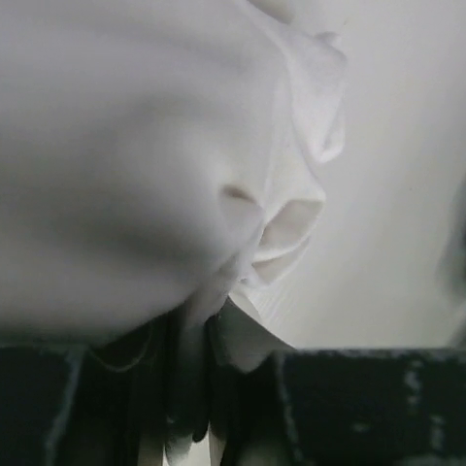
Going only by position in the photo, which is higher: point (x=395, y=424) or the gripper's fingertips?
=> The gripper's fingertips are higher in the photo.
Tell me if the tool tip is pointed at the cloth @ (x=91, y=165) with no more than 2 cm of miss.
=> No.
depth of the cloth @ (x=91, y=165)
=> The distance between the lens and the cloth @ (x=91, y=165) is 13 cm.
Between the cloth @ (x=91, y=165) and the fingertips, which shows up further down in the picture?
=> The fingertips are further down in the picture.
